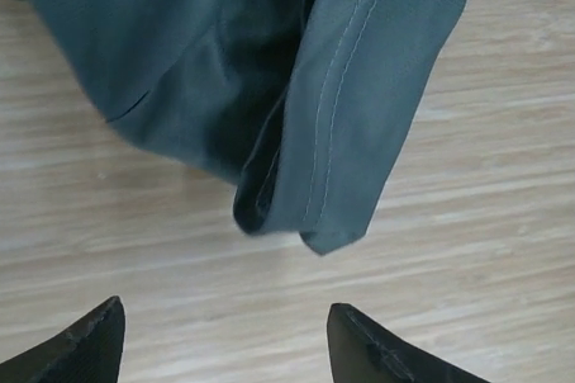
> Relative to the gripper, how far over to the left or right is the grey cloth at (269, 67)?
1.3 cm to the right
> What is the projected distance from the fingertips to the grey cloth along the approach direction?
6.7 cm
